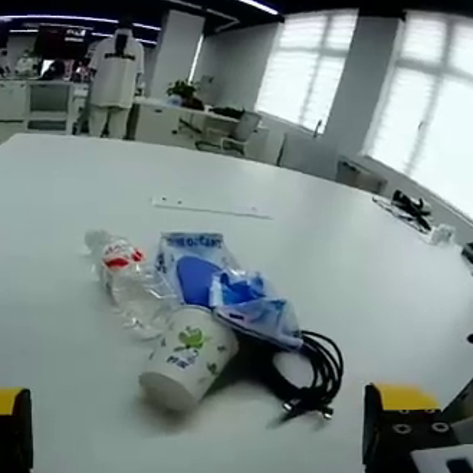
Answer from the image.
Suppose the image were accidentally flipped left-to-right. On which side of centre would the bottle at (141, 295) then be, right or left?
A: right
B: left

A

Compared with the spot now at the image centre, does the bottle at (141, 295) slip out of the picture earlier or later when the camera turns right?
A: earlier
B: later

A

